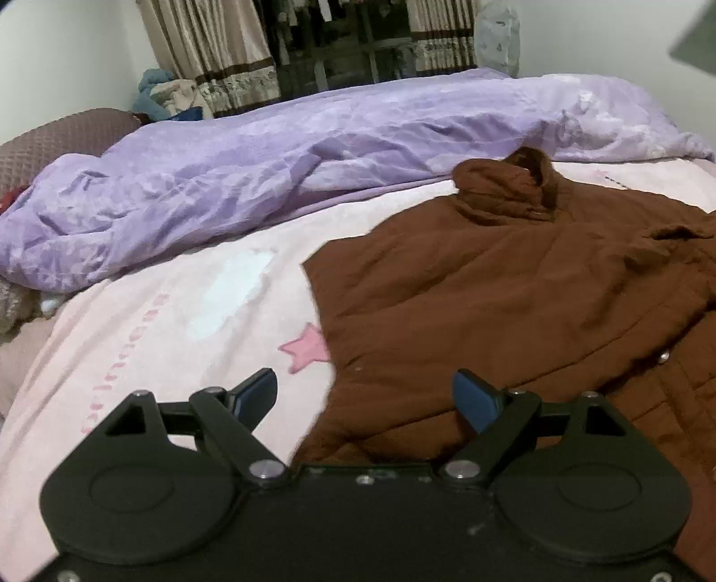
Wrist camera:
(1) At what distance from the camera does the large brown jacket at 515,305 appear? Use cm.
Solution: 20.4
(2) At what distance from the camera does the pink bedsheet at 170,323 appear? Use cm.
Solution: 32.8
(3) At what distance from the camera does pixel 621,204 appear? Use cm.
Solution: 31.0
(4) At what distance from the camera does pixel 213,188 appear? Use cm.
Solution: 47.1
